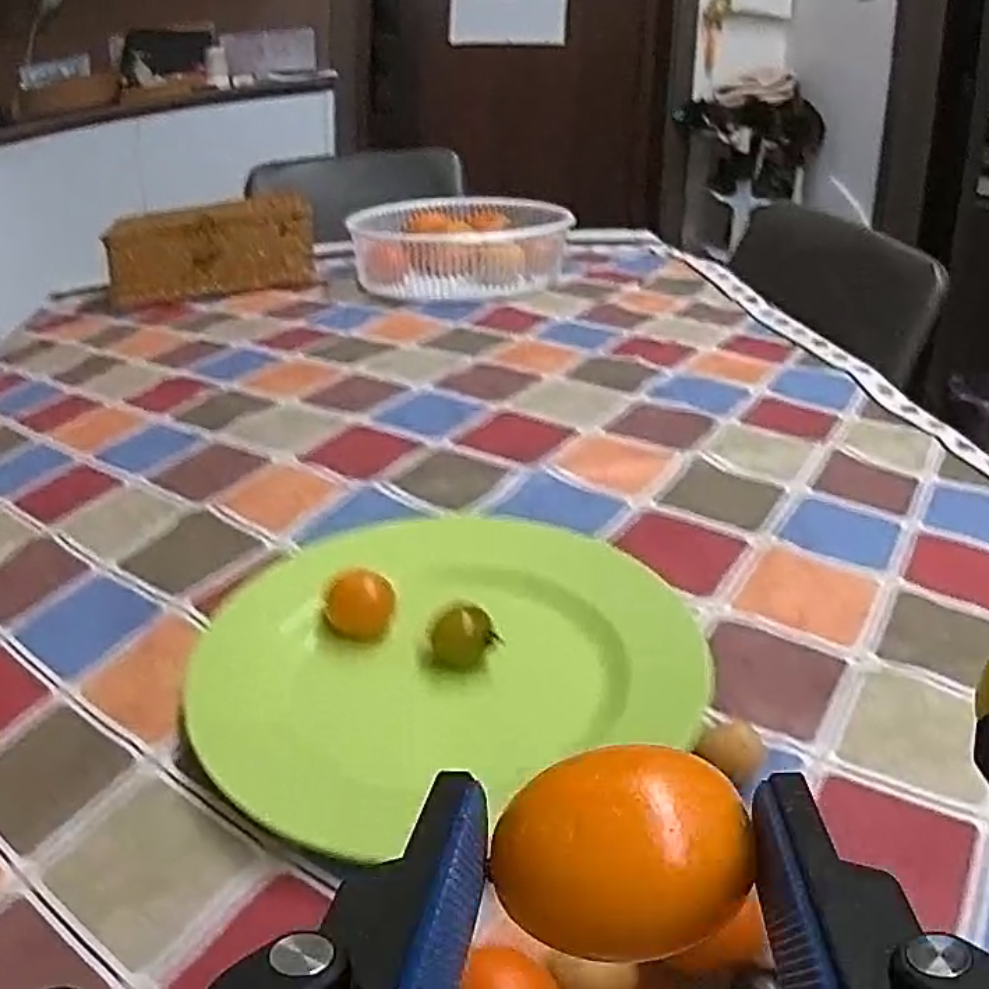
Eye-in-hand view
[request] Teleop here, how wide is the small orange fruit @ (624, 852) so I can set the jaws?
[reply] 1.5 inches
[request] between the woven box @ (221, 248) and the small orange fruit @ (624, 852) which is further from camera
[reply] the woven box
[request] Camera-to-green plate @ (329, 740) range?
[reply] 12.7 inches
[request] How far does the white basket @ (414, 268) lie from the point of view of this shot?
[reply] 33.9 inches
